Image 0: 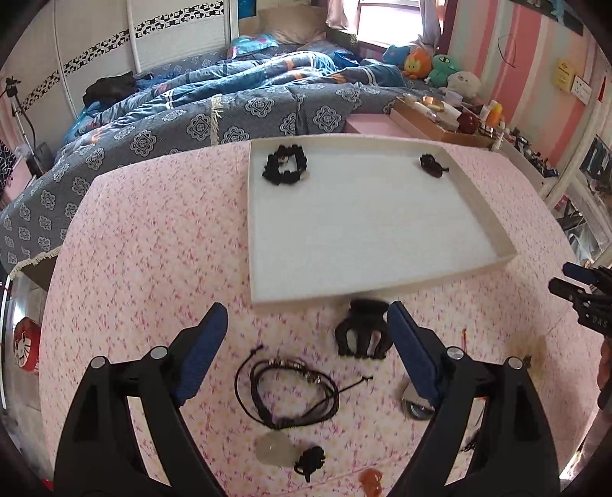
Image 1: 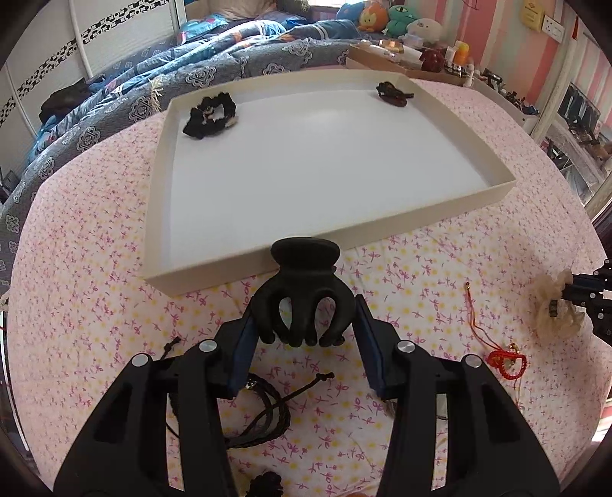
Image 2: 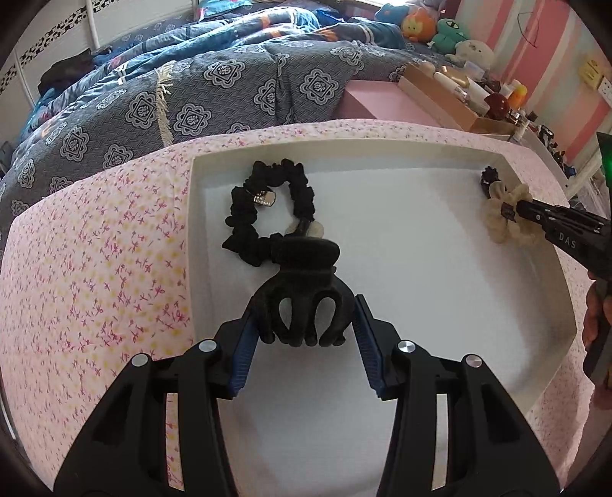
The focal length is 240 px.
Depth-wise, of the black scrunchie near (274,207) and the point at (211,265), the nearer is the point at (211,265).
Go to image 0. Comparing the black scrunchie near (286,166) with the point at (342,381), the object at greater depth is the black scrunchie near (286,166).
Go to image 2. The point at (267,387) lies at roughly 10.9 cm from the camera.
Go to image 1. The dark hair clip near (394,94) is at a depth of 25.2 cm.
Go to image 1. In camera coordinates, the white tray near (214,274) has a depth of 12.6 cm.
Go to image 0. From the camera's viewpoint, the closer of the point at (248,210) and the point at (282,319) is the point at (282,319).
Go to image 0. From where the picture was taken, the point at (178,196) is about 28.1 cm away.
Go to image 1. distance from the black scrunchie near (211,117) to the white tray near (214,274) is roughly 19.7 cm
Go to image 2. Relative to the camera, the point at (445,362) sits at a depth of 6.8 cm.
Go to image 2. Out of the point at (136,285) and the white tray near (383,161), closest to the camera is the point at (136,285).
